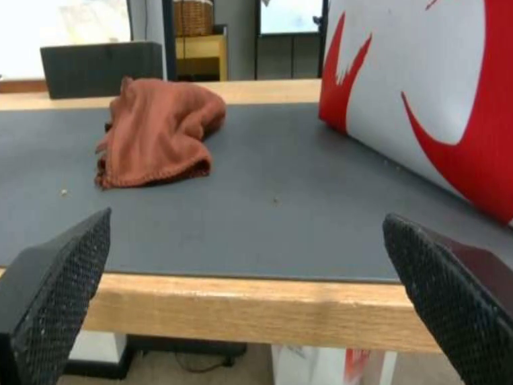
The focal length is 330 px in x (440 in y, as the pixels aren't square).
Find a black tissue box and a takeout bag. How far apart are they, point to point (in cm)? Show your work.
Black tissue box: pixel (79, 71), depth: about 66.1 cm
Takeout bag: pixel (317, 380), depth: about 91.3 cm
Gap across the image: about 79.8 cm
Depth gap = 91.3 - 66.1 = 25.2 cm
Total distance = sqrt(gap across the image^2 + depth gap^2) = sqrt(79.8^2 + 25.2^2) = 83.7 cm
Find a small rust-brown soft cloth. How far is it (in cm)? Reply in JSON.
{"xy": [162, 119], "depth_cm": 30.0}
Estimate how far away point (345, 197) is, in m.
0.24
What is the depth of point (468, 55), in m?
0.21
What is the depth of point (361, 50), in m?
0.32
